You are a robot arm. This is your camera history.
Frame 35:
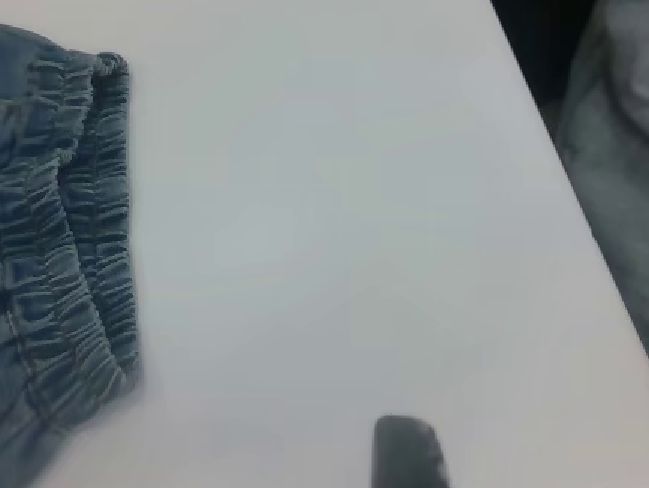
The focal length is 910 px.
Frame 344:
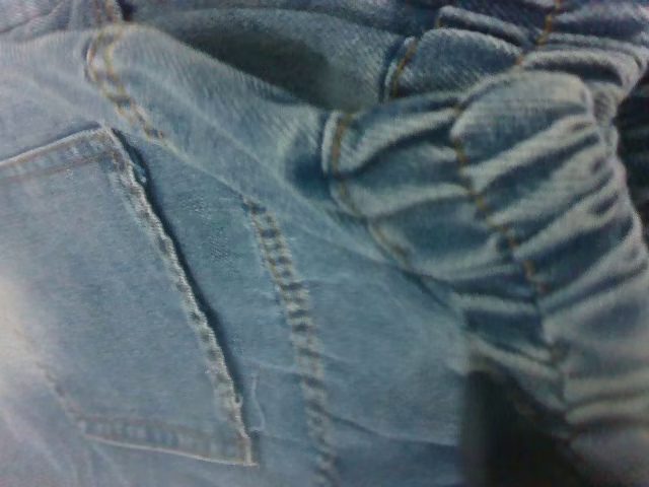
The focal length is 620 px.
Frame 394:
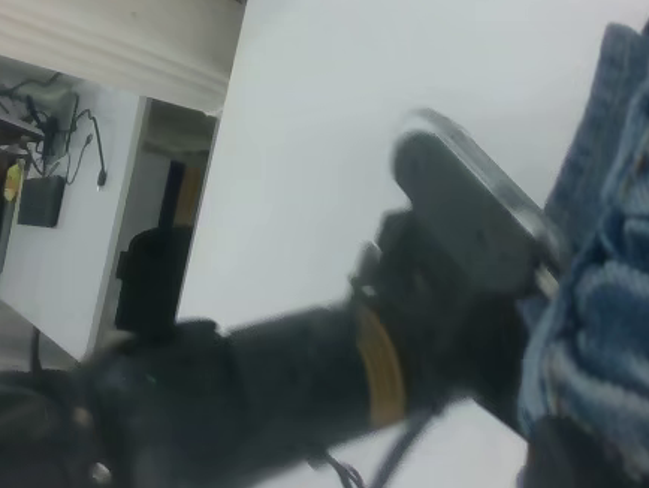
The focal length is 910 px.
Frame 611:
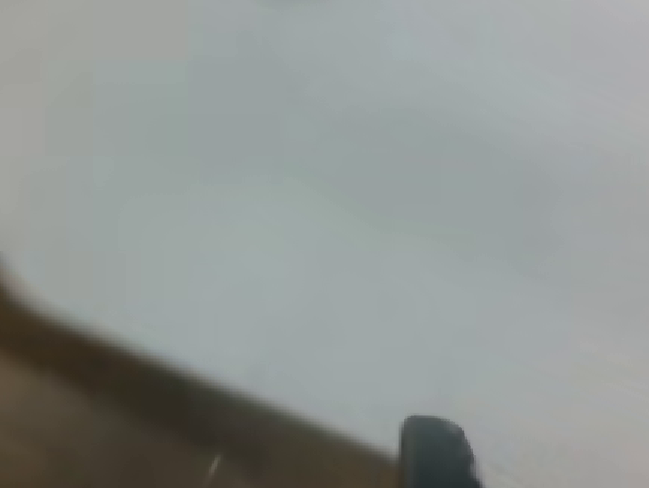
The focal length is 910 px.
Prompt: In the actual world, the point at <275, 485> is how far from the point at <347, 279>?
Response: 9.2 centimeters

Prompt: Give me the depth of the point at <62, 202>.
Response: 41.2 centimeters

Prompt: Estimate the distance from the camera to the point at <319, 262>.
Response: 39.9 centimeters

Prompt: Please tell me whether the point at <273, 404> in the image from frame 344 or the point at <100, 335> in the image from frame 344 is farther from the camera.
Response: the point at <100, 335> in the image from frame 344

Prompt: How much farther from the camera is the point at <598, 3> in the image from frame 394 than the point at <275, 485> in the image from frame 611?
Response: 15.0 centimeters

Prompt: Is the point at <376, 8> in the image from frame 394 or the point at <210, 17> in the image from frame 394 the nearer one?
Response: the point at <376, 8> in the image from frame 394

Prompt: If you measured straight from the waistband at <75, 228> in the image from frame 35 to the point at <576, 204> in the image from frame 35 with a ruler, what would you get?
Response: 26.7 centimeters

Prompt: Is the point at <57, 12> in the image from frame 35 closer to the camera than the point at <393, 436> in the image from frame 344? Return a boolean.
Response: false

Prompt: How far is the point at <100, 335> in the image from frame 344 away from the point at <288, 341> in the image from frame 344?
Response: 8.5 centimeters

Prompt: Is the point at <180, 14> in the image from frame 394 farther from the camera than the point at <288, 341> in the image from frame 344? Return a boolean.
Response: true

